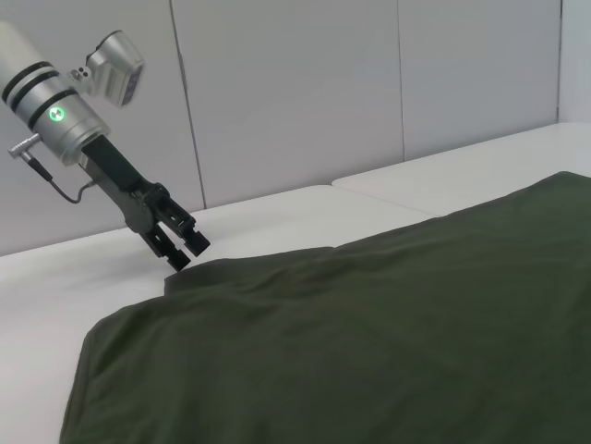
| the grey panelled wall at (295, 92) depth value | 87.9 centimetres. |
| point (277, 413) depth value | 33.5 centimetres. |
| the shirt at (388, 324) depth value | 42.4 centimetres. |
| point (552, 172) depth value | 81.2 centimetres. |
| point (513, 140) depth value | 105.8 centimetres. |
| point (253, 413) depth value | 33.8 centimetres. |
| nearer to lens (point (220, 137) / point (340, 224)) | Point (340, 224). |
